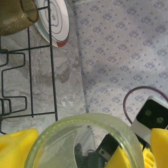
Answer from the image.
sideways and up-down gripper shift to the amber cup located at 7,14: 15 cm to the left and 8 cm up
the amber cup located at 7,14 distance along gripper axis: 19 cm
